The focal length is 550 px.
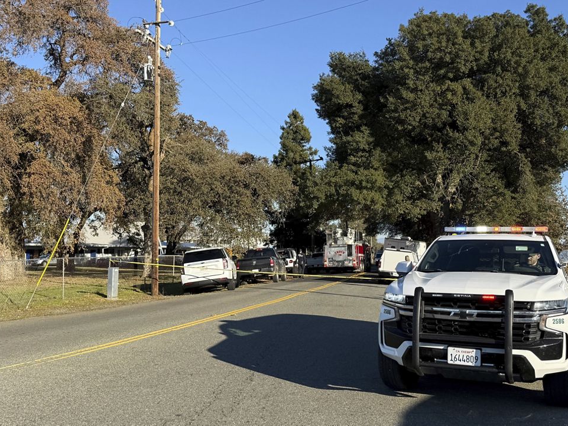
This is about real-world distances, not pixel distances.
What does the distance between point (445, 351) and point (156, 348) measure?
5.19m

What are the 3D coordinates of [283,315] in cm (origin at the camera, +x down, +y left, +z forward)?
(246, 1, 1329)

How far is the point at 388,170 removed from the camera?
104 ft

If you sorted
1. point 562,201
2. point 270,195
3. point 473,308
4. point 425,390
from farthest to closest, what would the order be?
point 270,195
point 562,201
point 425,390
point 473,308

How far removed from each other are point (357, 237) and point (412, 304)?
51.9 meters

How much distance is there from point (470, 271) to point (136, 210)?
2677 centimetres

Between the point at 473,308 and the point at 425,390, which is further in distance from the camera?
the point at 425,390

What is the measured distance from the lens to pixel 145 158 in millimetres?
31683

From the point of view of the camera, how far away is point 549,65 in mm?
29589

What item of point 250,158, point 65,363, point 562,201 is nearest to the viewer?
point 65,363

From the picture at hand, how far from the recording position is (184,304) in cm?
1709

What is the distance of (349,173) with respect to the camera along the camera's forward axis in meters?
30.7

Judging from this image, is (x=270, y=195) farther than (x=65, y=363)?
Yes

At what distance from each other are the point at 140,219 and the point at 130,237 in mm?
11212

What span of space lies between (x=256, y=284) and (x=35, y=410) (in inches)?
865

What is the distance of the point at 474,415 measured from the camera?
17.9ft

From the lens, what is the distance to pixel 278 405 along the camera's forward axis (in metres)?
5.77

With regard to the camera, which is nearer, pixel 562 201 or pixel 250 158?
pixel 562 201

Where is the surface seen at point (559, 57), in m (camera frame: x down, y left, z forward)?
(-8.63, -15.30, 30.49)

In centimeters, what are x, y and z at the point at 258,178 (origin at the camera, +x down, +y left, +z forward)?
(-213, 155, 3364)

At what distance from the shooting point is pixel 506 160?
30.5 meters

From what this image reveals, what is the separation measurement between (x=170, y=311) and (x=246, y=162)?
3082 centimetres

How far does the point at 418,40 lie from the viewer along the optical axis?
30.7 metres
